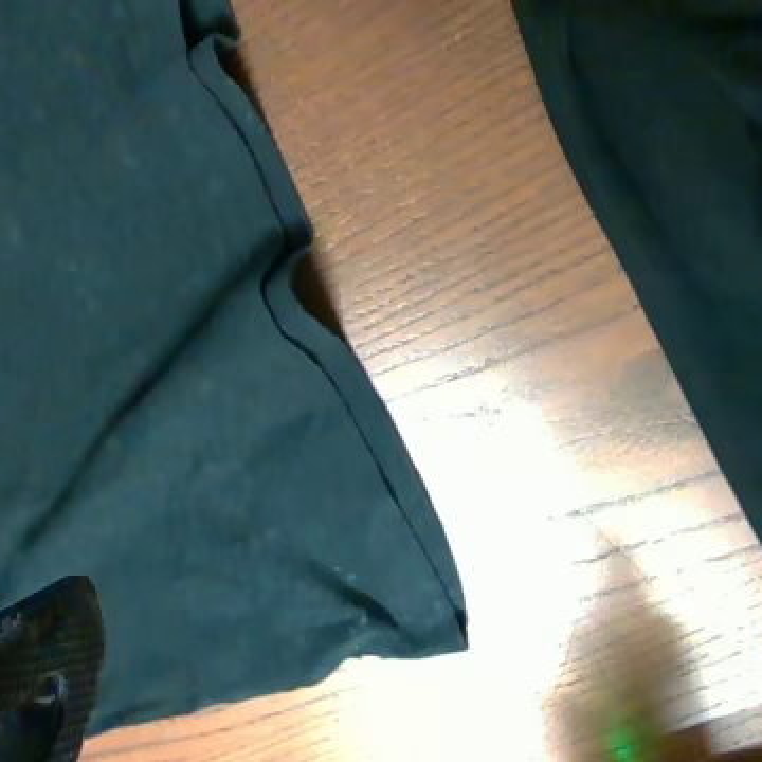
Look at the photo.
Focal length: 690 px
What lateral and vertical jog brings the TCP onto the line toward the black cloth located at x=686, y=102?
Right 77 millimetres / up 61 millimetres
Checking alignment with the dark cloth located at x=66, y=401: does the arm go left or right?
Left
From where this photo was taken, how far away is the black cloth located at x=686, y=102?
Approximately 212 millimetres
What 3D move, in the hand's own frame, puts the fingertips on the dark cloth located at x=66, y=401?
Left 149 millimetres / down 51 millimetres / forward 173 millimetres
